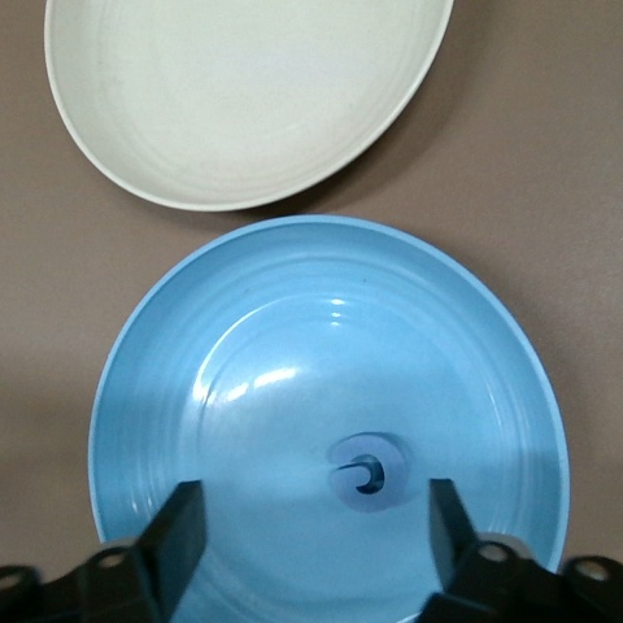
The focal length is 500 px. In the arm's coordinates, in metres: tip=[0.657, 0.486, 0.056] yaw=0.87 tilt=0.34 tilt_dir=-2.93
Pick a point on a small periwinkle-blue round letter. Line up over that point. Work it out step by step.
Small periwinkle-blue round letter: at (369, 471)
Spot straight below the gripper: (352, 466)
Gap right in the picture ≈ 0.008 m
Gap up in the picture ≈ -0.002 m
Picture right, in the arm's axes = (cos(yaw), sin(yaw)) = (cos(0.87), sin(0.87)) = (0.645, 0.764)
Picture up, in the arm's axes = (-sin(yaw), cos(yaw)) = (-0.764, 0.645)
Move = gap right · picture right + gap up · picture up = 0.008 · (0.645, 0.764) + (-0.002) · (-0.764, 0.645) = (0.007, 0.005) m
Goal = tip + move = (0.657, 0.486) + (0.007, 0.005) = (0.664, 0.491) m
Distance to move = √(0.007² + 0.005²) = 0.009 m
Lined up already (within 0.02 m)? 0.009 < 0.02, so yes
